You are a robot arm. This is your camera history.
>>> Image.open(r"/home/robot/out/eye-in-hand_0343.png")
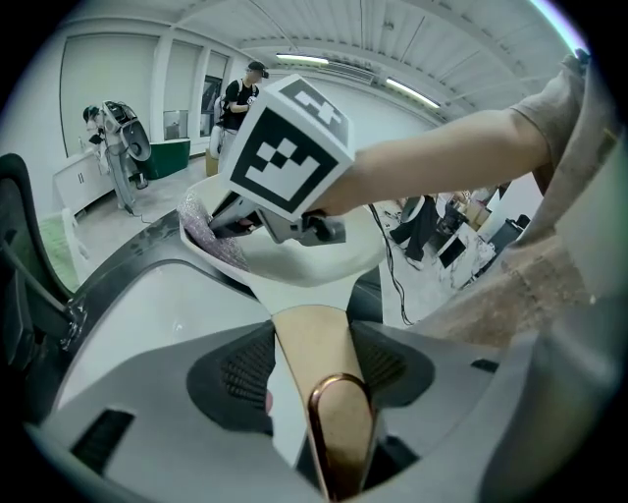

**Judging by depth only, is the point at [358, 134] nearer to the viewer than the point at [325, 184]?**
No

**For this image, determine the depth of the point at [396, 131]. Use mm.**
3048

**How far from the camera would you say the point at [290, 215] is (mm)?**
112

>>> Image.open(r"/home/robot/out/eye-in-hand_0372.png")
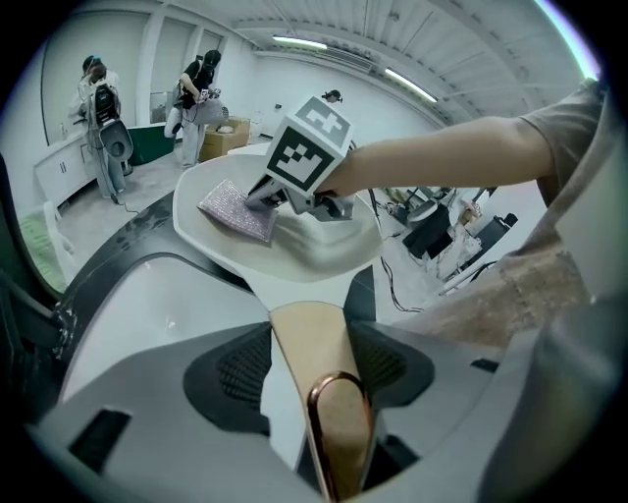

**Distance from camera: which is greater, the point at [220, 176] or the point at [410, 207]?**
point at [410, 207]

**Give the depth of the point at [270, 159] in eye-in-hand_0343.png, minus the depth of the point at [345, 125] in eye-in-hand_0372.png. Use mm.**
-48

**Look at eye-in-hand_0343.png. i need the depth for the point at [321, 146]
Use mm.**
77

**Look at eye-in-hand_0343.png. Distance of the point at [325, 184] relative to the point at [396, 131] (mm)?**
4914

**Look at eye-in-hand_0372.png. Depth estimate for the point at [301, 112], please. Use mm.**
104

